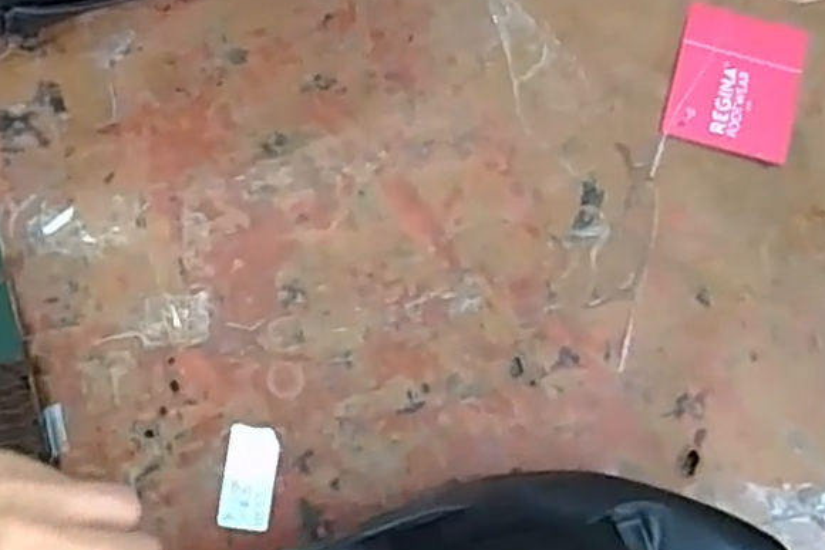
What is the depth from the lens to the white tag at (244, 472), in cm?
37.8
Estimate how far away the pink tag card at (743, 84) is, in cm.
43.2
